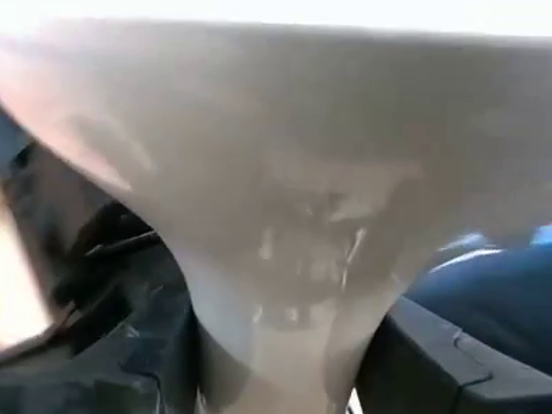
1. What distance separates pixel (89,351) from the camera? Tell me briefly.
The camera is separated from pixel (89,351) by 6.5cm.
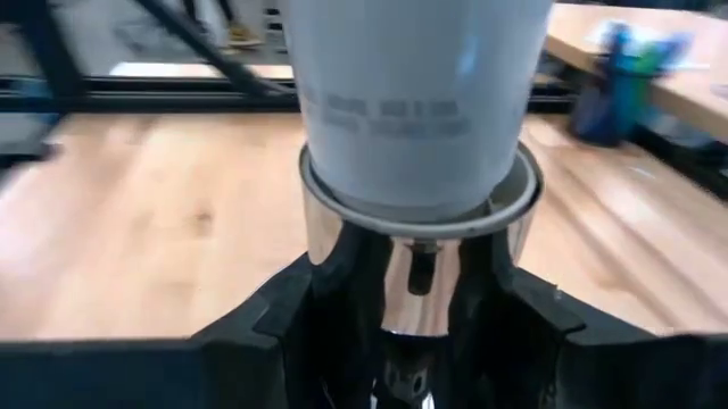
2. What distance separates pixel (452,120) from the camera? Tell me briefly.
The camera is separated from pixel (452,120) by 5.0cm.
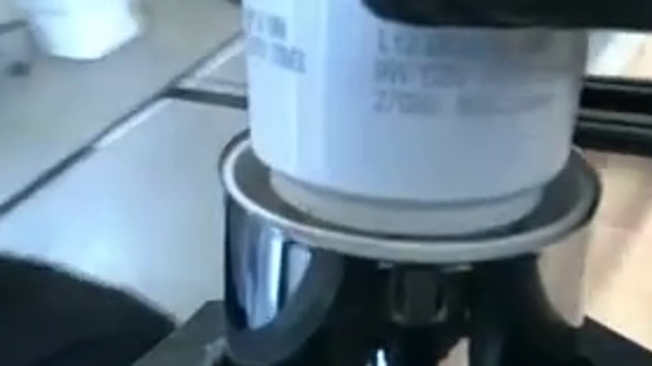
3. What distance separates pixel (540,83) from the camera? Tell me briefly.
The camera is separated from pixel (540,83) by 6.9cm.
